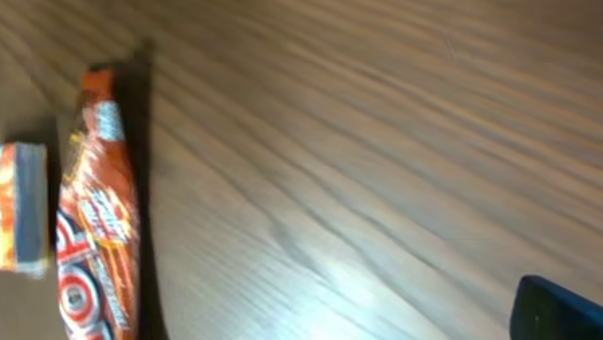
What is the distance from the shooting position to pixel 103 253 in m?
0.269

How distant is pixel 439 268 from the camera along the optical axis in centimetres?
22.0

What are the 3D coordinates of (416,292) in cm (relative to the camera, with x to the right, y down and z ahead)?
(4.6, 5.0, 22.4)

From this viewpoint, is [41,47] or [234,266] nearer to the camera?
[234,266]

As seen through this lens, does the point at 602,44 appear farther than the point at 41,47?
No

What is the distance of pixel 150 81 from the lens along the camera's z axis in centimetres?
27.4

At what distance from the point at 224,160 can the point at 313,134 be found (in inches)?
1.93

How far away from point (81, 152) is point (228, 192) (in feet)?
0.261

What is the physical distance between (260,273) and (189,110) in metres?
0.089

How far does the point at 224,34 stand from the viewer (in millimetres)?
253

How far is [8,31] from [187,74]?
0.502 ft

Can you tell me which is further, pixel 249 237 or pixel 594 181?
pixel 249 237

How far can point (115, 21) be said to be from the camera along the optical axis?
0.282m

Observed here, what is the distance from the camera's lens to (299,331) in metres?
0.248

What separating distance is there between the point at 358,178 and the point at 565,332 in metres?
0.148

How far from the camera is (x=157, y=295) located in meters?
0.282

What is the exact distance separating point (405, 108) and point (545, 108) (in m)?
0.050

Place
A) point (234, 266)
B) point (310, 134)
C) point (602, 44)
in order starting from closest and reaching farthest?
point (602, 44) → point (310, 134) → point (234, 266)

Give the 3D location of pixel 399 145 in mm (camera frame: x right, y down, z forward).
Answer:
(39, -10, 223)

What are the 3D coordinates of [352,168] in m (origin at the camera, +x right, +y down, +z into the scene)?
(0.021, -0.001, 0.232)

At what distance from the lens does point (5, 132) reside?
32.8 centimetres

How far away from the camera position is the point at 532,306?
0.094m

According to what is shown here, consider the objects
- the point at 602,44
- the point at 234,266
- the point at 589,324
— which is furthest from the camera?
the point at 234,266
